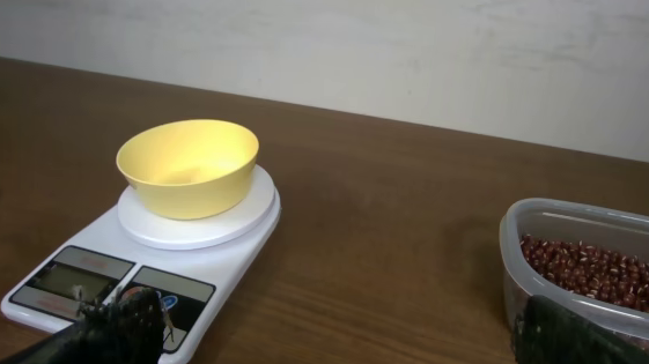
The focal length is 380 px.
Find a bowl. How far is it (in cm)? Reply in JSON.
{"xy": [187, 160], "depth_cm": 38.5}
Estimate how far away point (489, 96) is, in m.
0.57
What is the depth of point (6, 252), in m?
0.33
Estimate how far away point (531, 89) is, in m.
0.55
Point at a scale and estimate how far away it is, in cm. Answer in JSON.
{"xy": [179, 257], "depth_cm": 30.7}
